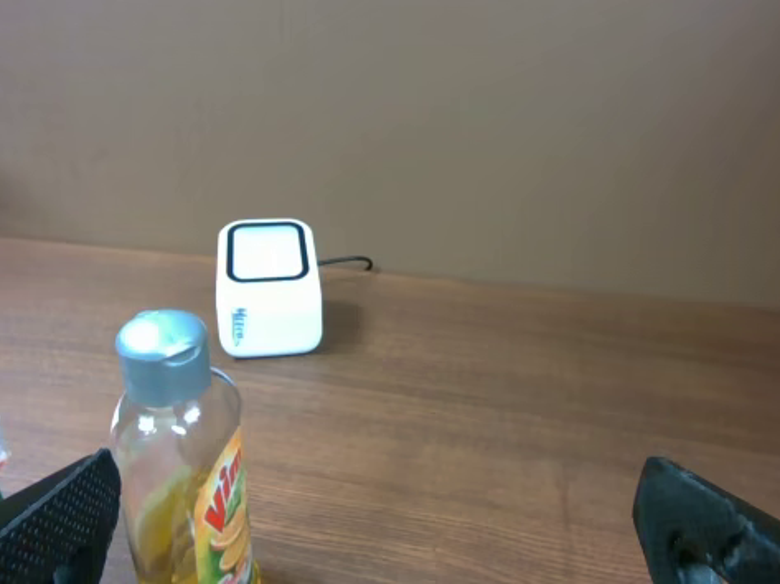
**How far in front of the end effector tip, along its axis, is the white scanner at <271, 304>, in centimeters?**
33.3 cm

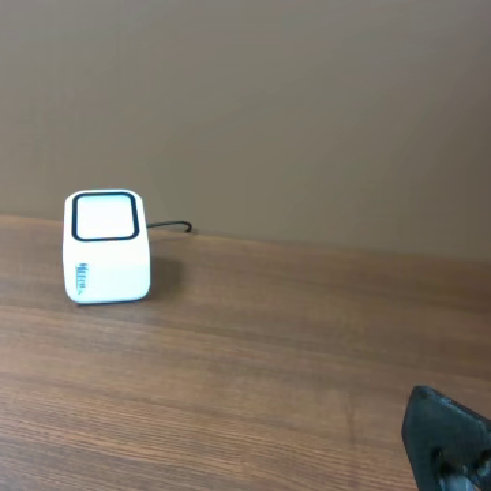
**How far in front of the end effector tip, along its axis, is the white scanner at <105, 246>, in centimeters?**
34.4 cm

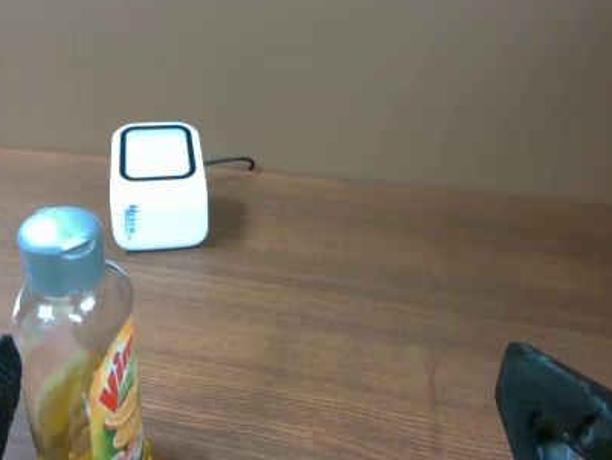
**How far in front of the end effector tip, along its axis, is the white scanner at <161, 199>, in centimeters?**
33.4 cm

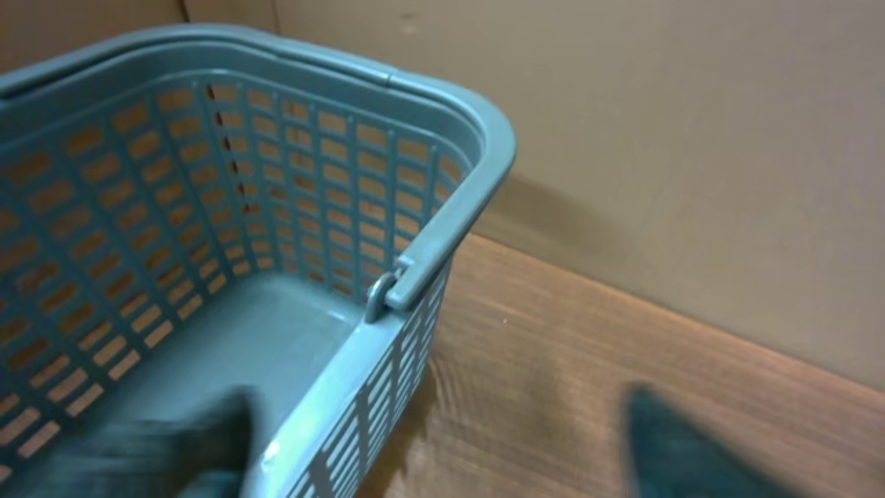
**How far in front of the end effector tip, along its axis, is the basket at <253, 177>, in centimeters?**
33.0 cm

